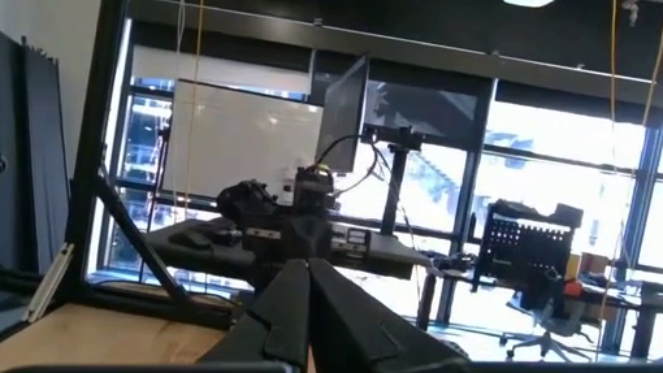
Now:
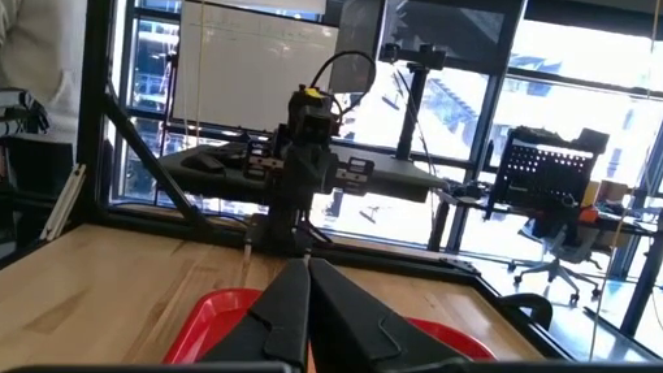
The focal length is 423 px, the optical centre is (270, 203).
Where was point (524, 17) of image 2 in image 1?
[495, 99]
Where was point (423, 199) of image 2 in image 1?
[407, 276]
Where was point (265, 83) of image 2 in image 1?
[254, 157]
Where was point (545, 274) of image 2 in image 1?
[537, 348]
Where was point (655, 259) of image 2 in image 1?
[644, 332]
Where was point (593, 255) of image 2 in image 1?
[583, 328]
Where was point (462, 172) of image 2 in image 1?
[447, 243]
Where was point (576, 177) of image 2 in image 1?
[557, 250]
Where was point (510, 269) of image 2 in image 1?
[501, 343]
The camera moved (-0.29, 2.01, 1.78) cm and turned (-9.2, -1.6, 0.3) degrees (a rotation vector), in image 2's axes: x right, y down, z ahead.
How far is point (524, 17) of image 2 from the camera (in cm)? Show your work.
Same point in image 1: (495, 99)
Lens distortion: small
Corrected for the turn = (495, 99) rotated by (9.2, 1.6, -0.3) degrees = (523, 20)
Disparity in y = 20 - 17 = 3 px, too small to triangulate
Depth by eye ≈ 341.4 cm
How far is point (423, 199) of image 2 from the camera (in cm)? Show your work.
Same point in image 1: (407, 276)
Lens distortion: small
Corrected for the turn = (407, 276) rotated by (9.2, 1.6, -0.3) degrees = (418, 207)
Disparity in y = 207 - 199 = 8 px, too small to triangulate
Depth by eye ≈ 106.1 cm
